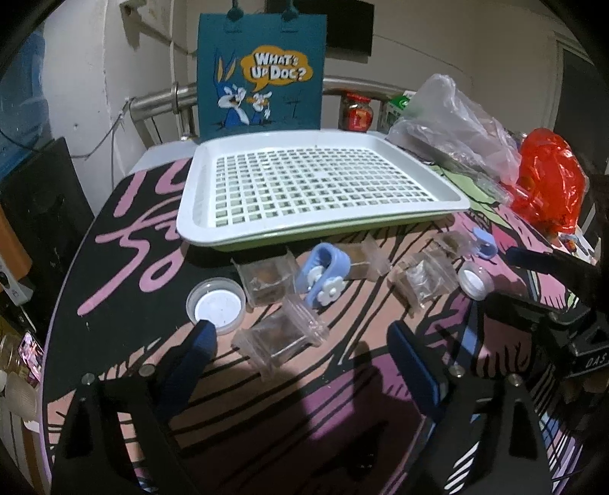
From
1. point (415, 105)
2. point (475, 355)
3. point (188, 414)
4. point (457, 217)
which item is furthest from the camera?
point (415, 105)

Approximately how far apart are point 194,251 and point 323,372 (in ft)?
0.475

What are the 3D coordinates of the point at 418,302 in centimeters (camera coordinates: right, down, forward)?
(8.3, 3.2, 14.9)

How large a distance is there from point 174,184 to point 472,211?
431 mm

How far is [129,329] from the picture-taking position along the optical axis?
130 mm

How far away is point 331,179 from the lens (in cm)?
27.4

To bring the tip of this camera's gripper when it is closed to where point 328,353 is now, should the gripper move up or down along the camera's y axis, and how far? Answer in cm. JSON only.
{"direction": "down", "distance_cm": 2.4}

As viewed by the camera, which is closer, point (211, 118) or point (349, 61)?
point (211, 118)

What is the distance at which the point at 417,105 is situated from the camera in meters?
0.393

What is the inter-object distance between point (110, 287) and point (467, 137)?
615 millimetres

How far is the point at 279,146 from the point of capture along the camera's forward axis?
34.7 centimetres

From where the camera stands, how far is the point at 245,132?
1.372 feet

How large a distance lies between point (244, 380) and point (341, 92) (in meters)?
0.639

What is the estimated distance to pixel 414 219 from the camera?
215 millimetres

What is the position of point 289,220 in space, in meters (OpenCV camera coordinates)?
(-0.009, -0.027, 0.167)

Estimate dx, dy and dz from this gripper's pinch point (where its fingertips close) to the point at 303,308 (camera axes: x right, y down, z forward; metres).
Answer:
(0.001, -0.004, 0.008)

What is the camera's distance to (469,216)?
0.264m

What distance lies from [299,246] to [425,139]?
1.304ft

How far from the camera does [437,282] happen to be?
0.152 m

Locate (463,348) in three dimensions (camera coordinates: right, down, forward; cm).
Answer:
(12.0, 6.7, 13.3)

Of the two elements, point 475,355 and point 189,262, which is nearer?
point 475,355

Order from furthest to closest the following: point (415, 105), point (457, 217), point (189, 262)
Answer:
point (415, 105) > point (457, 217) > point (189, 262)

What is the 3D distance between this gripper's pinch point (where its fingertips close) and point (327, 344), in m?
0.027

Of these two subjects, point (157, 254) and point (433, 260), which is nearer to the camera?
point (433, 260)

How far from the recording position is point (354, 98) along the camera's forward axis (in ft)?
1.530

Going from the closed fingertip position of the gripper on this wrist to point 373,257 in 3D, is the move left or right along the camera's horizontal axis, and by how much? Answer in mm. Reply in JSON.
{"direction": "right", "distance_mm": 54}

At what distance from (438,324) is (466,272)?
0.065m
